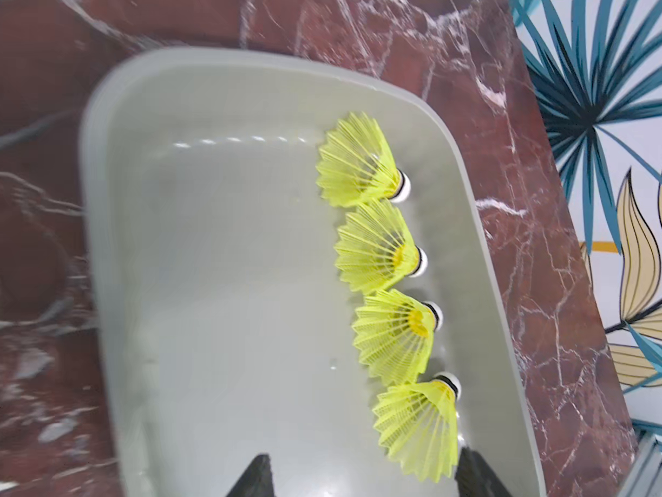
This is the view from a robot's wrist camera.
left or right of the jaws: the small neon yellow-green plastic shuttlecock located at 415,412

right

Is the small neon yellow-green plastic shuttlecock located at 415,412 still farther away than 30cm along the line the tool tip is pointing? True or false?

False.

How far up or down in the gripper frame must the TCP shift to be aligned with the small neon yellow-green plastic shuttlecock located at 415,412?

Down: 14.0cm.

